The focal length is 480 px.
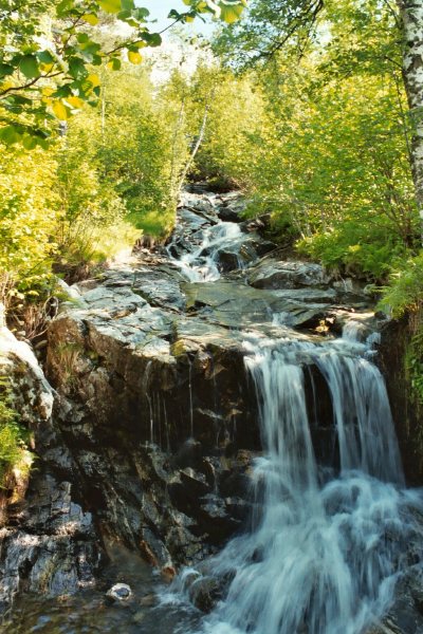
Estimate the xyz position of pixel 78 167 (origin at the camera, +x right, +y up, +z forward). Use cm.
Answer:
(-349, 393, 1252)

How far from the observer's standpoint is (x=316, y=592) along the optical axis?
6344mm

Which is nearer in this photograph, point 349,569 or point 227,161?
point 349,569

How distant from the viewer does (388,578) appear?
628 centimetres

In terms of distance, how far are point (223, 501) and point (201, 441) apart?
1015 mm

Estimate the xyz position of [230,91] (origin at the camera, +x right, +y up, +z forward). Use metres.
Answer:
(1.07, 13.08, 27.59)

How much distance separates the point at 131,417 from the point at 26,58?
6884 mm

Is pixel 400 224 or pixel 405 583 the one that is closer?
pixel 405 583

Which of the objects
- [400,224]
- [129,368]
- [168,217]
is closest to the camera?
[129,368]

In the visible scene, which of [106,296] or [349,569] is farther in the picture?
[106,296]

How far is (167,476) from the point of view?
26.1 ft

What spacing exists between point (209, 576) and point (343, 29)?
10.0 m

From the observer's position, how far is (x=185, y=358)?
26.8 ft

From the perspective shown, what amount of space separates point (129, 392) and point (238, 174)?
1898 cm

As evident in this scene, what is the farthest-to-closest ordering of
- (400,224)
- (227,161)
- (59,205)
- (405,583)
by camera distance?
(227,161) → (59,205) → (400,224) → (405,583)

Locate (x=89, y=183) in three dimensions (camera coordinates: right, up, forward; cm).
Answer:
(-319, 349, 1242)

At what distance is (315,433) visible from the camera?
8.37 m

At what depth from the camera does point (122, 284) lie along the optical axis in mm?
12266

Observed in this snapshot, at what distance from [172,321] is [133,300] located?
4.92ft

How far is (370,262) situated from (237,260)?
6.52 meters

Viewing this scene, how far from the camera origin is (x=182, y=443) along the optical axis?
8.07m

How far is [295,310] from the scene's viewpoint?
11.3 meters

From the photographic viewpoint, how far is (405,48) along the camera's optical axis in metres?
7.42
